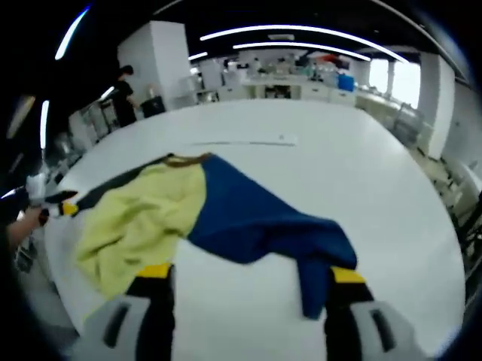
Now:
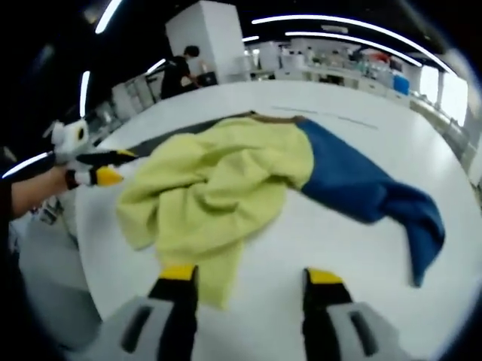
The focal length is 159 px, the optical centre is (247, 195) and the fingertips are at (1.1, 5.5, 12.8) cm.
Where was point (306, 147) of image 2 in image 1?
[200, 192]
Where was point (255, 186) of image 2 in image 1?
[155, 240]
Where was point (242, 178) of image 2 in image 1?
[141, 237]
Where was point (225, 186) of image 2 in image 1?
[130, 245]
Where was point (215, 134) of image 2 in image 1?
[136, 187]
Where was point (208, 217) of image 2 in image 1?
[128, 267]
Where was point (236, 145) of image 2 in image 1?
[140, 205]
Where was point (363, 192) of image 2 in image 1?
[237, 236]
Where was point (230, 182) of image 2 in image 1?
[133, 241]
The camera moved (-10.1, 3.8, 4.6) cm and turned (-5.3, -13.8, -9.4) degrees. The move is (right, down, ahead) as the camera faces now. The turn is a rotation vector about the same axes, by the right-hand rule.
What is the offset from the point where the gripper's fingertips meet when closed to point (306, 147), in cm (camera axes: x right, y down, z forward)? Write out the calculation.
Match in image 1: (200, 192)
Lens distortion: too large to triangulate
Depth ≈ 22.8 cm
Right of the camera ≈ 9.3 cm
Down from the camera ≈ -7.5 cm
From the fingertips = (right, down, depth) - fingertips = (9.3, -7.5, 22.8) - (1.1, 5.5, 12.8) = (8.2, -13.0, 10.0) cm
Between the fingers? no
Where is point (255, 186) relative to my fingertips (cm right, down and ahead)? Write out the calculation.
Match in image 1: (155, 240)
Lens distortion: too large to triangulate
Depth ≈ 17.9 cm
Right of the camera = (x - centre x) × depth / focal length = (255 - 247) × 17.9 / 159 = 0.9 cm
Down from the camera = (y - centre y) × depth / focal length = (186 - 195) × 17.9 / 159 = -1.0 cm
From the fingertips = (right, down, depth) - fingertips = (0.9, -1.0, 17.9) - (1.1, 5.5, 12.8) = (-0.2, -6.5, 5.1) cm
Between the fingers? no
